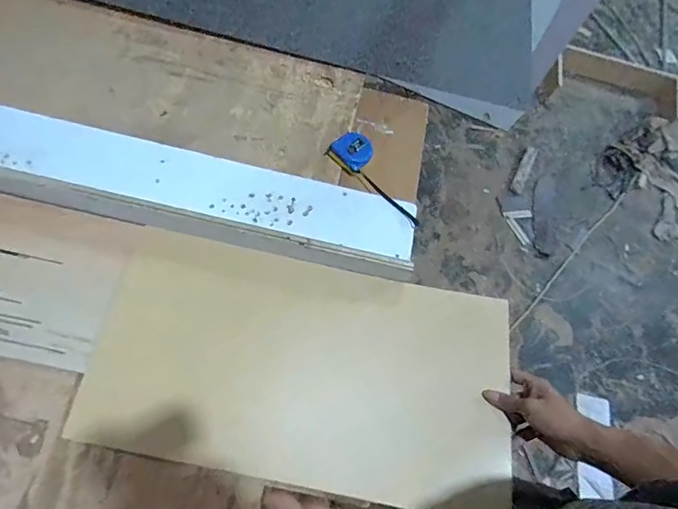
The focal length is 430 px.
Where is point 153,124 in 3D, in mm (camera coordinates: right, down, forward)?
(-333, -233, 764)

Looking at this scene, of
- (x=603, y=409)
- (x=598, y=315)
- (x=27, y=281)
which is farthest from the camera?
(x=598, y=315)

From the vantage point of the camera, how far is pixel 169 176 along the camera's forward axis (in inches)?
27.12

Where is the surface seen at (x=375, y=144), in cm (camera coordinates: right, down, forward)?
(7.0, -20.8, 80.8)

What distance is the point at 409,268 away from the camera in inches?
25.50

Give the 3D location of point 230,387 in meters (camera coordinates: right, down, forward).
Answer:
(-0.176, 0.214, 0.691)

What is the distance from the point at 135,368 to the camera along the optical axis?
62.7 centimetres

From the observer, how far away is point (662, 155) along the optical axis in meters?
2.055

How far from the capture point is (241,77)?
0.819 m

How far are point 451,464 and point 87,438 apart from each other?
0.514 m

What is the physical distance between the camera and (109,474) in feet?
1.750

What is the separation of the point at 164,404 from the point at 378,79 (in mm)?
1635

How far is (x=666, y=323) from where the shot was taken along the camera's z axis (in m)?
1.698

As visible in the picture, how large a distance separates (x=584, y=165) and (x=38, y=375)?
2221mm

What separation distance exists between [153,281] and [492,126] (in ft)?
5.798

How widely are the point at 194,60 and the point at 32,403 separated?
0.640m

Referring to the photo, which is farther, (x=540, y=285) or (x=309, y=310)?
(x=540, y=285)

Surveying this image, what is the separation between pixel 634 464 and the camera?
0.458m

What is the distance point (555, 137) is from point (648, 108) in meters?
0.573

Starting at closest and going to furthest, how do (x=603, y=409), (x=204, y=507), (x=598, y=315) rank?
(x=204, y=507), (x=603, y=409), (x=598, y=315)

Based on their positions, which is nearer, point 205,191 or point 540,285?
point 205,191

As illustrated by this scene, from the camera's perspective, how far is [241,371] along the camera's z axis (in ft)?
2.306
